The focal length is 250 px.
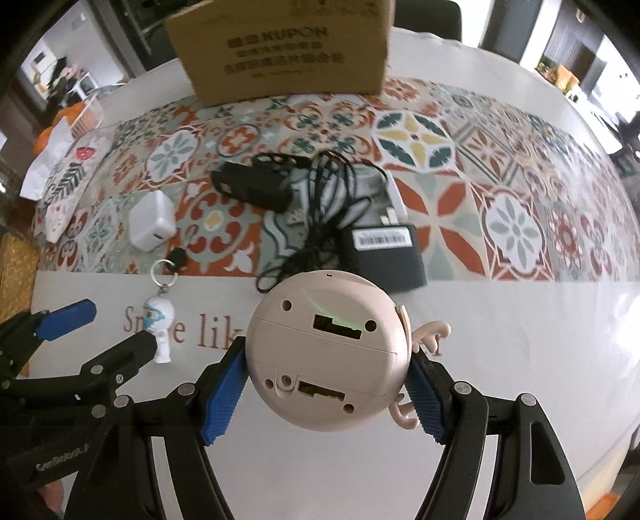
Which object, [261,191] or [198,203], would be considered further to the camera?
[198,203]

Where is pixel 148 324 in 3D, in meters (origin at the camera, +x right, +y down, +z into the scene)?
(-0.131, 0.036, 0.148)

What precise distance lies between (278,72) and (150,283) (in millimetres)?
256

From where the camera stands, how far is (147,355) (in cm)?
10.8

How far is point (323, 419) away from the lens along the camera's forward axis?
0.086 metres

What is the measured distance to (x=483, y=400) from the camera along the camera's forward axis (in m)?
0.061

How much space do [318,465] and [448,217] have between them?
21.8cm

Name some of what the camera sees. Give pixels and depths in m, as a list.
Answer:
- round beige gadget (328,352): 0.088 m

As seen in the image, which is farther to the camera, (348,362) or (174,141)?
(174,141)

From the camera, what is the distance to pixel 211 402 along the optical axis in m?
0.068

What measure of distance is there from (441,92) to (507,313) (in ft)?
0.946

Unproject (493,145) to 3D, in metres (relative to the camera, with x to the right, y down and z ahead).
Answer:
(0.198, -0.152, 0.207)

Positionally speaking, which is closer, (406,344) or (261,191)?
(406,344)

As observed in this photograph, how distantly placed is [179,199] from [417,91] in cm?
31.1

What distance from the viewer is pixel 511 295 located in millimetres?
162

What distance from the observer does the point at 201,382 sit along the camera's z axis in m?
0.076

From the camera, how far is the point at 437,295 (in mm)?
167

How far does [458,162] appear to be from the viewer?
0.199 metres
